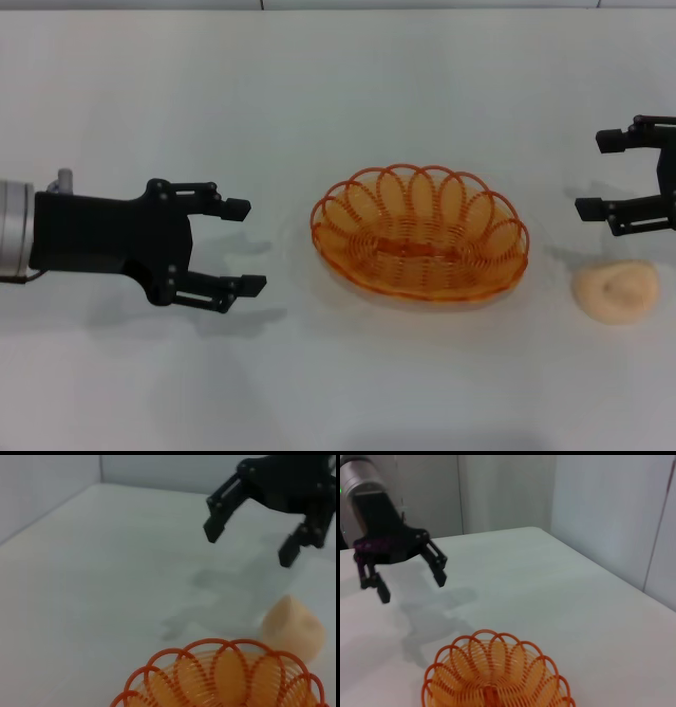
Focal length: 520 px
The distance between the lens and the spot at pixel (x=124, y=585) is 57.8cm.
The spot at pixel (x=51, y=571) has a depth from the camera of 60.2cm.
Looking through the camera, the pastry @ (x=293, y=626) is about 42.5cm away.
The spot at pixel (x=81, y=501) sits 82.9cm from the camera.
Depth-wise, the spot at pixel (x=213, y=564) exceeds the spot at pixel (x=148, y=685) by 29.1cm.
